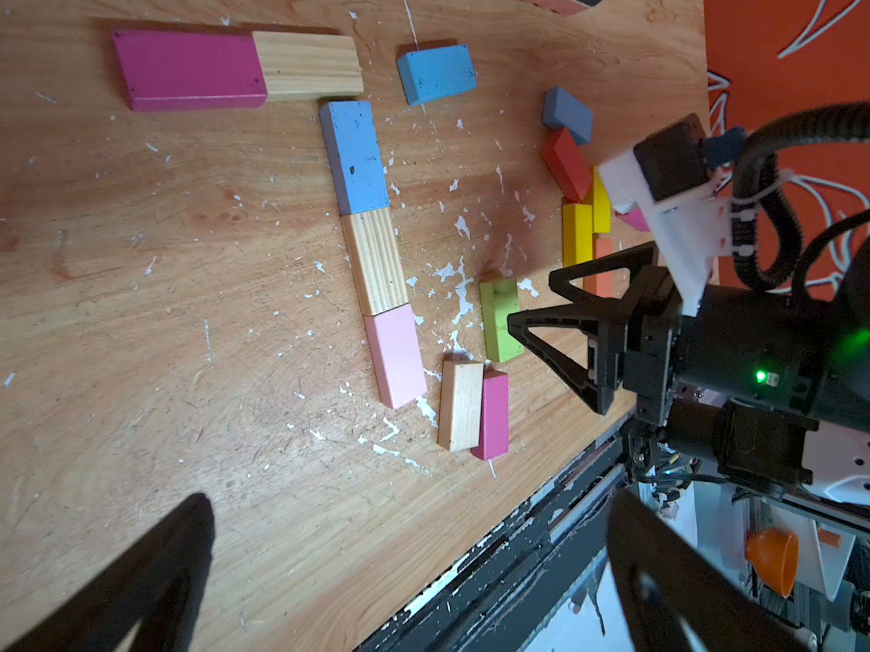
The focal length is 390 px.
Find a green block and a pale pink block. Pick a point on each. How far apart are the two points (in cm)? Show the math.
Green block: at (499, 292), depth: about 31.1 cm
Pale pink block: at (394, 343), depth: about 25.4 cm
Gap in the image plane: about 8.6 cm
Depth gap = 31.1 - 25.4 = 5.7 cm
Distance = sqrt(gap in the image plane^2 + depth gap^2) = sqrt(8.6^2 + 5.7^2) = 10.3 cm
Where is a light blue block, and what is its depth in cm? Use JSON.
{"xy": [565, 114], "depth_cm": 35.4}
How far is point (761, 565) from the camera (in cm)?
71.8
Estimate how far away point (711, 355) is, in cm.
22.5
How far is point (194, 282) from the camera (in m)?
0.199
